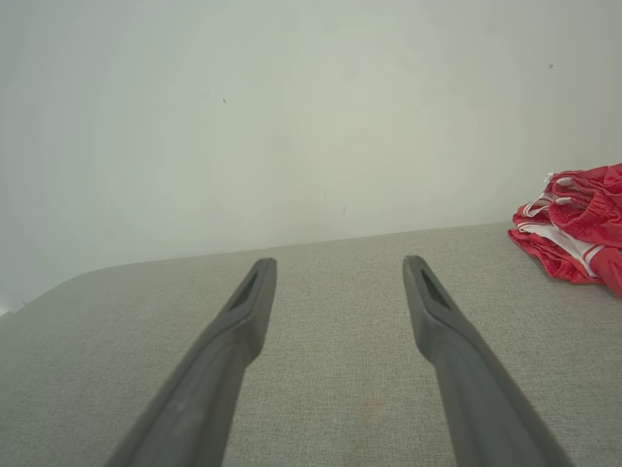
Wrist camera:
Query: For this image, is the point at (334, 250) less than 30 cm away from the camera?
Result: no
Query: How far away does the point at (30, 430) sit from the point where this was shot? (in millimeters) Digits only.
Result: 290
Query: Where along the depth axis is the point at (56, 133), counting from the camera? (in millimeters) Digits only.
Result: 753
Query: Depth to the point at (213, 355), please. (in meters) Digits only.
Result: 0.071
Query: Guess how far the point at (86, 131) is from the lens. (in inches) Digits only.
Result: 28.8
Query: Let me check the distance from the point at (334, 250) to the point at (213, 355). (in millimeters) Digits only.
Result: 400
